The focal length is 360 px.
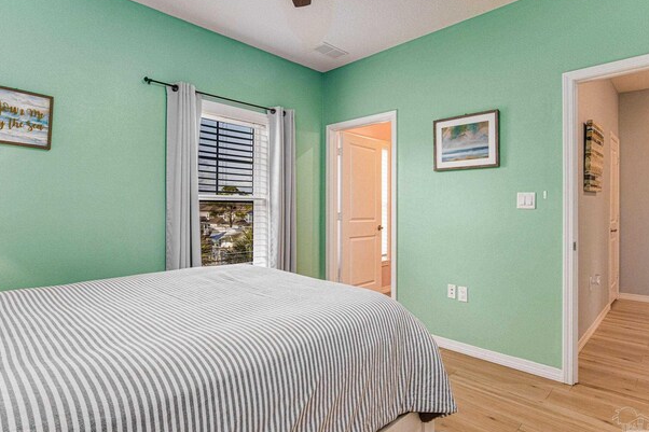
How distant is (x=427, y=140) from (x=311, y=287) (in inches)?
78.2

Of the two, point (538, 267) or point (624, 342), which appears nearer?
point (538, 267)

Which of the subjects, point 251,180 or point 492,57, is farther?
point 251,180

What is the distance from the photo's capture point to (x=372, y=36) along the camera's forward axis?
3.20 metres

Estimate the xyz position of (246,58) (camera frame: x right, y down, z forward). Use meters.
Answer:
(-0.73, -1.47, 3.40)

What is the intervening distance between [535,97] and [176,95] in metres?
2.71

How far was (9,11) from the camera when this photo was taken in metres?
2.23

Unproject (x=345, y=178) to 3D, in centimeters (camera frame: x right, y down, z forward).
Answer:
(24, -44, 420)

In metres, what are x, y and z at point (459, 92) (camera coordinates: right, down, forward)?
(1.12, -1.03, 3.01)

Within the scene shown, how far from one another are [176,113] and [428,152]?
214cm

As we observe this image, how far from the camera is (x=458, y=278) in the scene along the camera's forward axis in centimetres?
304

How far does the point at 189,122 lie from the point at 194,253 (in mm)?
1068

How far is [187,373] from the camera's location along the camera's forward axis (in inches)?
37.7

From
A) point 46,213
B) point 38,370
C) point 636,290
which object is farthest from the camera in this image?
point 636,290

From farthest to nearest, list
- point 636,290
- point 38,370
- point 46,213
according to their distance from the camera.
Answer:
point 636,290 → point 46,213 → point 38,370

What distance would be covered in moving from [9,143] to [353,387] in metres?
2.45

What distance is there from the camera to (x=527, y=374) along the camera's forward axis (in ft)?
8.56

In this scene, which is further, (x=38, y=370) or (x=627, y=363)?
(x=627, y=363)

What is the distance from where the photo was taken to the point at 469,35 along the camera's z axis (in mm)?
2940

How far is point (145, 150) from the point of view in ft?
9.19

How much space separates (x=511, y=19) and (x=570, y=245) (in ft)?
5.59

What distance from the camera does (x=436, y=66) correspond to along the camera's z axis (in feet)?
10.3

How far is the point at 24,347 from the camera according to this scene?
1068 millimetres
